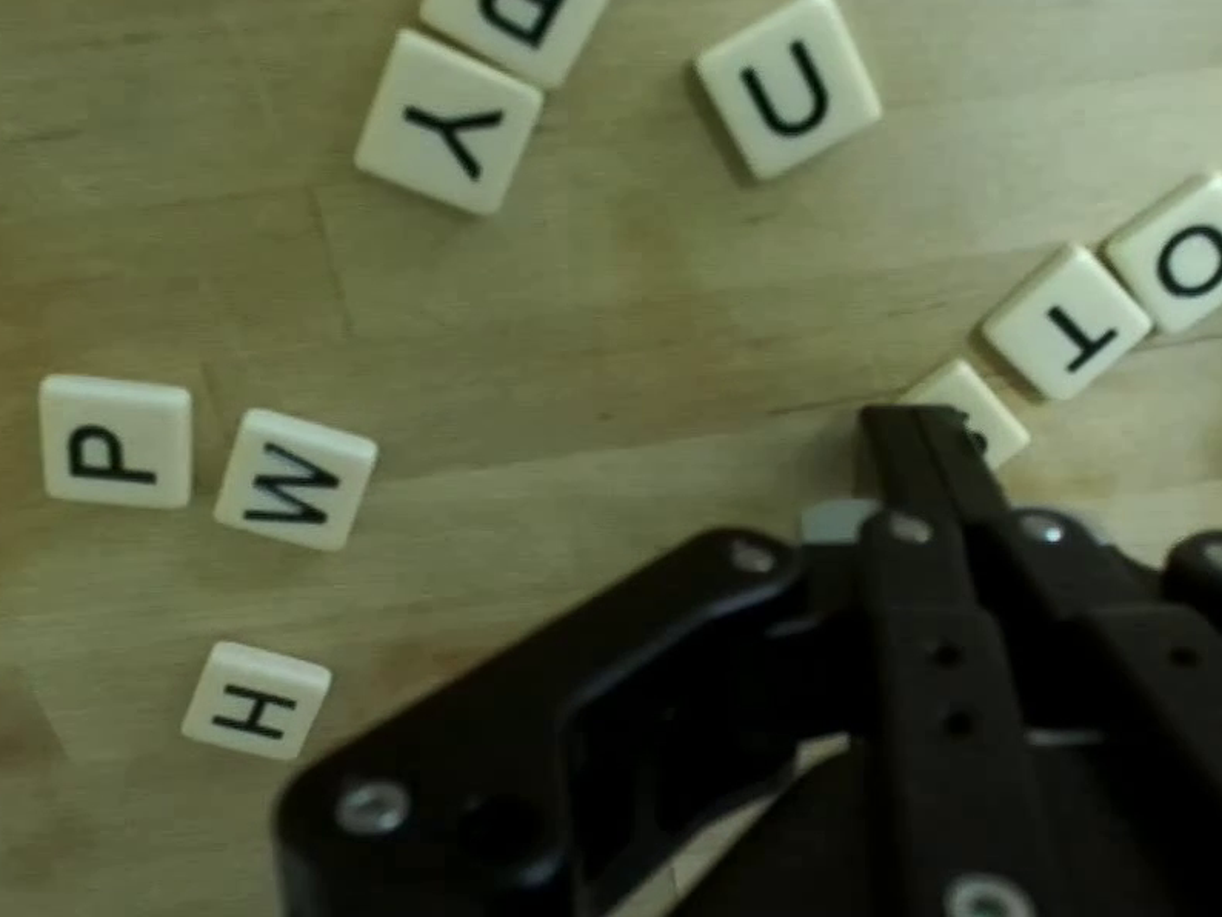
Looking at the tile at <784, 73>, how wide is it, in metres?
0.019 m
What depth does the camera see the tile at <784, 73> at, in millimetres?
143 mm
